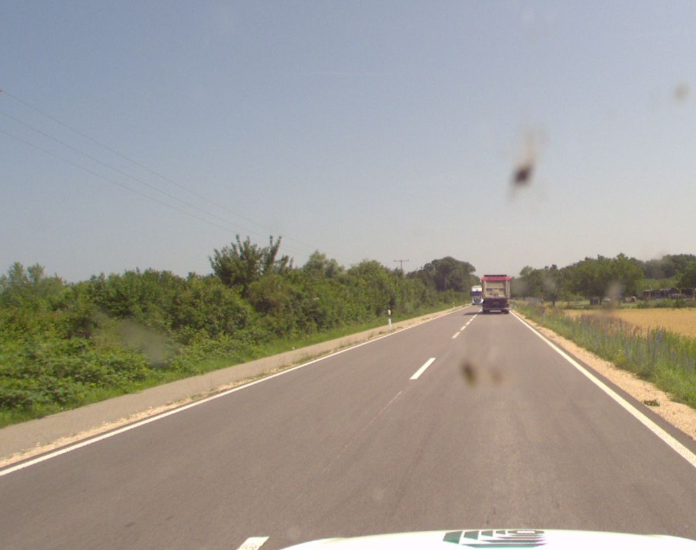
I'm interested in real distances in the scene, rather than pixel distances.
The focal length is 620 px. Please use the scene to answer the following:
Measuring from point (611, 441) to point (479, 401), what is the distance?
3.05 meters

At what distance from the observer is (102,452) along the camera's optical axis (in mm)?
7637

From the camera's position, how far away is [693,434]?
6.25 meters

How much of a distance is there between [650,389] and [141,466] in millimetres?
7634

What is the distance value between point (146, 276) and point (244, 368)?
29282 millimetres

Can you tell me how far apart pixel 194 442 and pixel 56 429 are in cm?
405

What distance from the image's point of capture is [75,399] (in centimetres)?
1362

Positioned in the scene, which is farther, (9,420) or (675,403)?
(9,420)

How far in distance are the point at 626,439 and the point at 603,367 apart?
732cm

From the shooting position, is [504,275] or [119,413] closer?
[119,413]

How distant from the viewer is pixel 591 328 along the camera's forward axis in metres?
21.6

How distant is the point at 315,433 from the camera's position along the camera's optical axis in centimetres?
745

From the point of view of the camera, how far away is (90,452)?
7.69 metres

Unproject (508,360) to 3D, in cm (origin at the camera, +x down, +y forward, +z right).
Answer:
(205, 1473, 400)

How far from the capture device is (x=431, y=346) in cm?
2015

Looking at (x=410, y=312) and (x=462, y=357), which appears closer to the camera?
(x=462, y=357)

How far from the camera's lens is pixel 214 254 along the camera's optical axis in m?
41.8

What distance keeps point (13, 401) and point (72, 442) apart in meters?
4.22

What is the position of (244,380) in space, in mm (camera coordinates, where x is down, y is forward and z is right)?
(2495, 15795, -2263)

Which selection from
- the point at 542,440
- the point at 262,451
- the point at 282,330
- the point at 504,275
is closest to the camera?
the point at 542,440

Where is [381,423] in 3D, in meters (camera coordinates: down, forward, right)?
(1.79, 7.62, 0.48)

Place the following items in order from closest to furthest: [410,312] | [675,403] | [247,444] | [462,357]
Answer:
[247,444]
[675,403]
[462,357]
[410,312]

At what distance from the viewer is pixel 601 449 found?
5.80 metres
